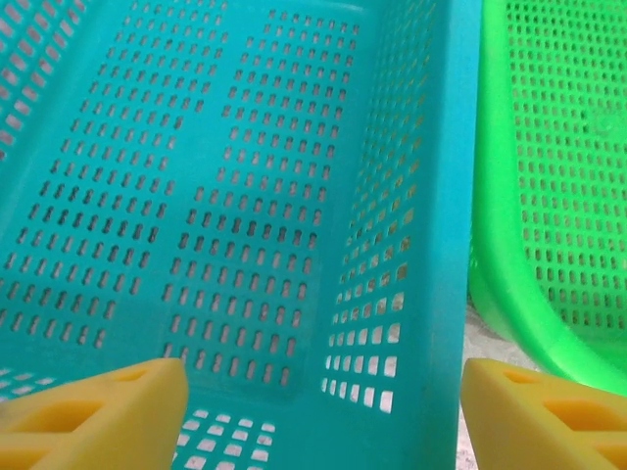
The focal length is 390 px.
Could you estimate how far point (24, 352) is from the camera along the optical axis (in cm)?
19.5

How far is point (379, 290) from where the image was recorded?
14.9 cm

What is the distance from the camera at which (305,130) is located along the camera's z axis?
9.82 inches

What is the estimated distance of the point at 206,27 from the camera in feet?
0.897

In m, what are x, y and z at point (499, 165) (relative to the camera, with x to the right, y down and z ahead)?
(0.065, -0.025, 0.137)

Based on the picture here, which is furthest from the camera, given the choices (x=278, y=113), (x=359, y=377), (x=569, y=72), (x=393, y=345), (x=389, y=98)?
(x=569, y=72)

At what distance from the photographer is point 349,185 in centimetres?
23.5

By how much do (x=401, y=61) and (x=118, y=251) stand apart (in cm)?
18.9

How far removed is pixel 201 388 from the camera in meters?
0.192

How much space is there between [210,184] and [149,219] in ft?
0.133

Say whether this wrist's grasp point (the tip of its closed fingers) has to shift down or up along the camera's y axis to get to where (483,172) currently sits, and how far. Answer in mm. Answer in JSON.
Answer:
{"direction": "up", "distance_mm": 58}

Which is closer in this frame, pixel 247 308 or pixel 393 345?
pixel 393 345

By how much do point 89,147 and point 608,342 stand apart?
32.8 centimetres

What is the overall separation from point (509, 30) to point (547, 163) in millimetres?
115

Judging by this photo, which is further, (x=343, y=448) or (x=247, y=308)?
(x=247, y=308)

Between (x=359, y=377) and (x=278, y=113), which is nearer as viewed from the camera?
(x=359, y=377)

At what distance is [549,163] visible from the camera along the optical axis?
24.8 centimetres

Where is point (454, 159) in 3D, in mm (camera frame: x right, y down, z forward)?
(44, -25, 125)

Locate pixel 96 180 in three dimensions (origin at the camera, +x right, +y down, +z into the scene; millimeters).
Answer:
(-135, -33, 231)

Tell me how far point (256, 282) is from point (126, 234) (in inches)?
3.14

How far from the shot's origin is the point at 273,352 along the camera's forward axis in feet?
0.656

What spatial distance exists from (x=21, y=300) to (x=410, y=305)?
20.6cm

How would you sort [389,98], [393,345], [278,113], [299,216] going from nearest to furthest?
[393,345] → [389,98] → [299,216] → [278,113]

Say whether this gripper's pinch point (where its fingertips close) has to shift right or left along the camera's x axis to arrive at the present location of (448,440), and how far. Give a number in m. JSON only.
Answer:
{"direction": "right", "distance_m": 0.031}

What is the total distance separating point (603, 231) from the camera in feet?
0.768

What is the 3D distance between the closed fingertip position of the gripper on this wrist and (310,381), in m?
0.108

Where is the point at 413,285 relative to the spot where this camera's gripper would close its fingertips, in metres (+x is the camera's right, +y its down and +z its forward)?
(0.029, -0.019, 0.027)
